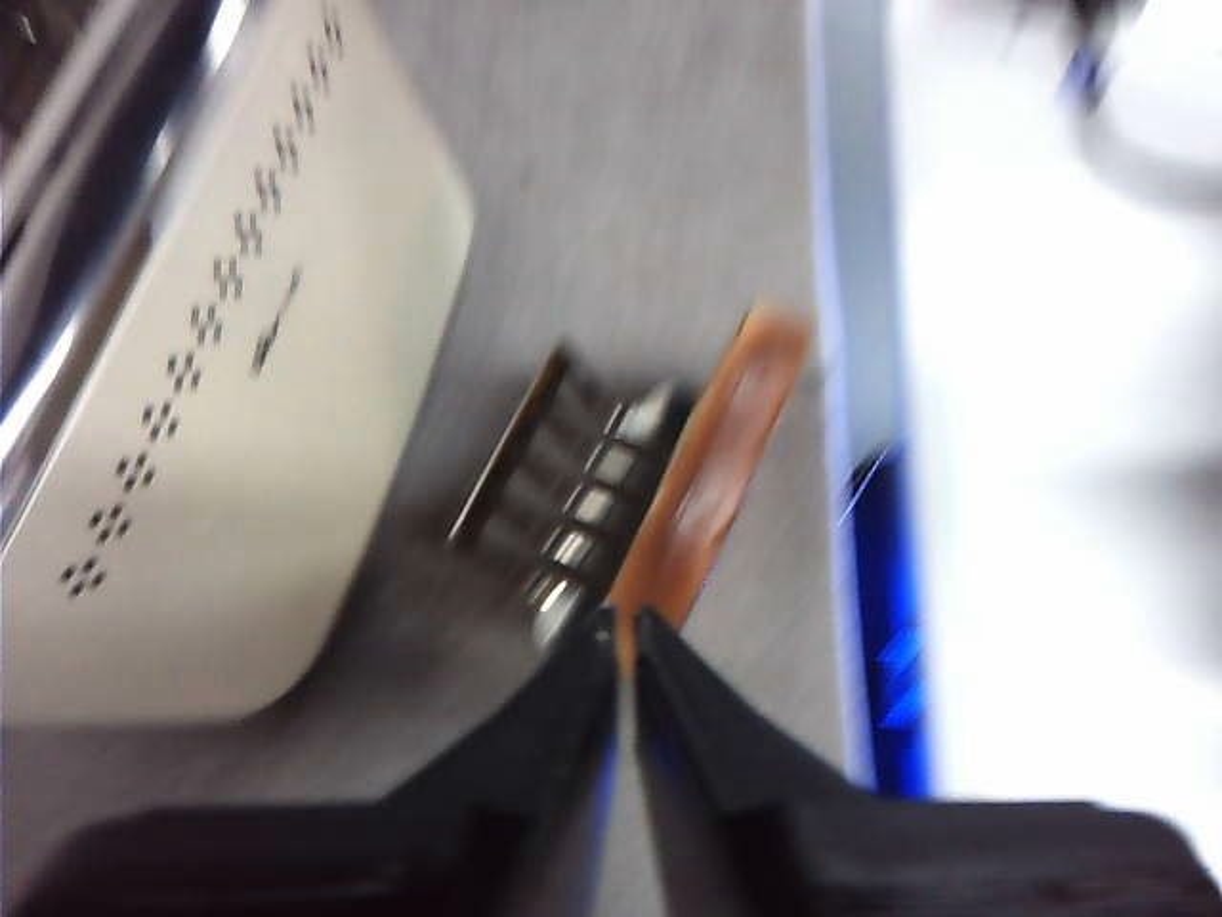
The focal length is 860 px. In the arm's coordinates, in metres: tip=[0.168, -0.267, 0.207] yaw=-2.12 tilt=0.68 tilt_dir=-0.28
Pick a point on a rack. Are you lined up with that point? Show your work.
Rack: pixel (562, 499)
Going straight down, the gripper lands at: (747, 703)
Gap right in the image ≈ -0.069 m
Gap up in the image ≈ 0.077 m
Image right, in the arm's axes = (cos(yaw), sin(yaw)) = (cos(-2.12), sin(-2.12)) = (-0.522, -0.853)
Image up, in the arm's axes = (-sin(yaw), cos(yaw)) = (0.853, -0.522)
Move = gap right · image right + gap up · image up = -0.069 · (-0.522, -0.853) + 0.077 · (0.853, -0.522) = (0.102, 0.019) m
Goal = tip + move = (0.168, -0.267) + (0.102, 0.019) = (0.270, -0.248) m
Length of the move = √(0.102² + 0.019²) = 0.104 m
Lined up (within 0.02 m)? 0.104 ≥ 0.02, so no
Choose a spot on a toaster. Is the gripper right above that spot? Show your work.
Toaster: pixel (228, 421)
Going straight down, the gripper lands at: (747, 703)
Gap right in the image ≈ -0.125 m
Gap up in the image ≈ 0.070 m
Image right, in the arm's axes = (cos(yaw), sin(yaw)) = (cos(-2.12), sin(-2.12)) = (-0.522, -0.853)
Image up, in the arm's axes = (-sin(yaw), cos(yaw)) = (0.853, -0.522)
Move = gap right · image right + gap up · image up = -0.125 · (-0.522, -0.853) + 0.070 · (0.853, -0.522) = (0.125, 0.070) m
Goal = tip + move = (0.168, -0.267) + (0.125, 0.070) = (0.293, -0.197) m
Length of the move = √(0.125² + 0.070²) = 0.143 m
Lined up (within 0.02 m)? 0.143 ≥ 0.02, so no
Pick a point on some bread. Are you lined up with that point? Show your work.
Bread: pixel (722, 469)
Going straight down, the gripper lands at: (747, 703)
Gap right in the image ≈ 0.008 m (as if seen from straight overhead; perspective puts the point's pixel left of the landing spot)
Gap up in the image ≈ 0.045 m
Image right, in the arm's axes = (cos(yaw), sin(yaw)) = (cos(-2.12), sin(-2.12)) = (-0.522, -0.853)
Image up, in the arm's axes = (-sin(yaw), cos(yaw)) = (0.853, -0.522)
Move = gap right · image right + gap up · image up = 0.008 · (-0.522, -0.853) + 0.045 · (0.853, -0.522) = (0.034, -0.030) m
Goal = tip + move = (0.168, -0.267) + (0.034, -0.030) = (0.202, -0.297) m
Length of the move = √(0.034² + (-0.030)²) = 0.045 m
Lined up (within 0.02 m)? 0.045 ≥ 0.02, so no
